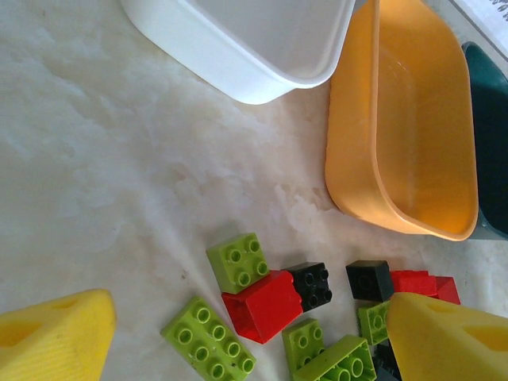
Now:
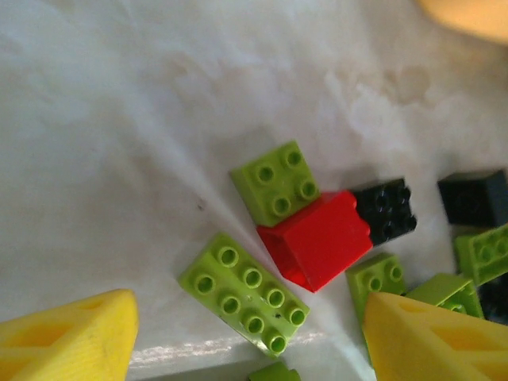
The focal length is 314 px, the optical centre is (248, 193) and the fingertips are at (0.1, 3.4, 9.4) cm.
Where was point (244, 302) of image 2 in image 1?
[211, 352]
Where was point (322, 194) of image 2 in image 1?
[270, 272]
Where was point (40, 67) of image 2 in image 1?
[85, 166]
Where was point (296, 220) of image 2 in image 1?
[253, 289]
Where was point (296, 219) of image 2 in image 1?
[253, 289]
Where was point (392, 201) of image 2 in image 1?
[316, 279]
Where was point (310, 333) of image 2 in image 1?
out of view
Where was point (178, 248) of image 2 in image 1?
[164, 307]
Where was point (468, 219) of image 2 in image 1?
[366, 295]
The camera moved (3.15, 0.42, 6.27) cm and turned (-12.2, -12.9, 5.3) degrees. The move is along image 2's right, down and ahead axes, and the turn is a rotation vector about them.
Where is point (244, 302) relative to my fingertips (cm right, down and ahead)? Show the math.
In image 1: (211, 352)
Lens distortion: small
With the camera's turn undone = (211, 352) rotated by (12.2, 12.9, -5.3) degrees = (293, 275)
Disparity in x = 293 - 244 = 49 px
Pixels from centre = 293 - 248 = 45 px
Depth = (focal length × move right - pixels from centre × move ahead) / disparity = (314 × 3.15 - 45 × 6.27) / 49 = (989.1 - 282.15) / 49 = 706.95 / 49 = 14.4 cm
Right of the camera = (x - centre x) × depth / focal length = (244 - 248) × 14.4 / 314 = -0.2 cm
Down from the camera = (y - centre y) × depth / focal length = (302 - 193) × 14.4 / 314 = 5.0 cm
From the fingertips = (right, down, depth) - fingertips = (-0.2, 5.0, 14.4) - (0.1, 3.4, 9.4) = (-0.3, 1.6, 5.0) cm
Between the fingers? no
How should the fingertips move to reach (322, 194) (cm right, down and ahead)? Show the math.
In image 1: (270, 272)
Lens distortion: small
With the camera's turn undone = (270, 272) rotated by (12.2, 12.9, -5.3) degrees = (346, 200)
Disparity in x = 346 - 322 = 24 px
Pixels from centre = 346 - 248 = 98 px
Depth = (focal length × move right - pixels from centre × move ahead) / disparity = (314 × 3.15 - 98 × 6.27) / 24 = (989.1 - 614.46) / 24 = 374.64 / 24 = 15.6 cm
Right of the camera = (x - centre x) × depth / focal length = (322 - 248) × 15.6 / 314 = 3.7 cm
Down from the camera = (y - centre y) × depth / focal length = (194 - 193) × 15.6 / 314 = 0.0 cm
From the fingertips = (right, down, depth) - fingertips = (3.7, 0.0, 15.6) - (0.1, 3.4, 9.4) = (3.6, -3.4, 6.2) cm
Between the fingers? no
